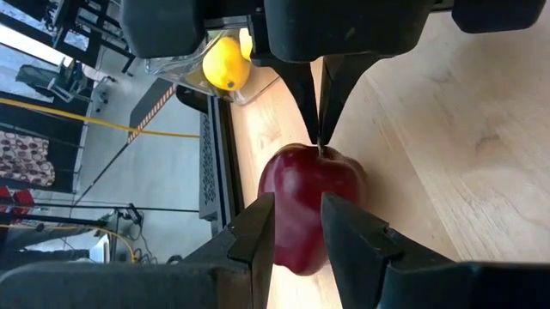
How far back from the lens is pixel x=59, y=168, in mm? Return JSON. Answer: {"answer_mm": 3934}
Judge whether pixel x=247, y=166 lies more than 500 mm away from the camera. Return JSON. Answer: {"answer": false}
does pixel x=301, y=75 sit closer to the lens than pixel x=37, y=227 does
Return JSON. Answer: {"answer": true}
What's the distance to pixel x=390, y=239 from the camera position, in mm? Return JSON. Answer: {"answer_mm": 66}
how far away is pixel x=301, y=75 from pixel x=176, y=282
[mm] Return JSON. Answer: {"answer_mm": 132}
Can you tell how far pixel x=176, y=282 is from the camera, in mm? Return JSON. Answer: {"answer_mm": 35}
Say the depth of pixel x=123, y=57. [mm] Return JSON. Answer: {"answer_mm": 4204}
